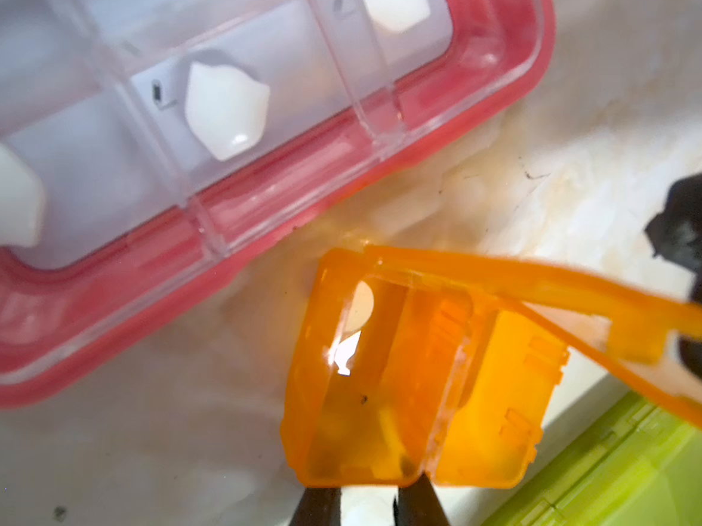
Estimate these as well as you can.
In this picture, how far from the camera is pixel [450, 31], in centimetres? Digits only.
8.4
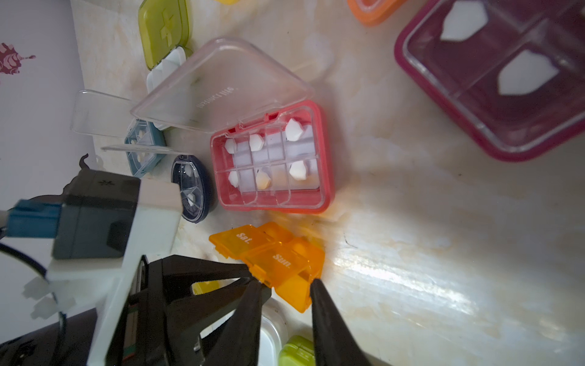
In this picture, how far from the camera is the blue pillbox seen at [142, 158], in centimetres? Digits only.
31.9
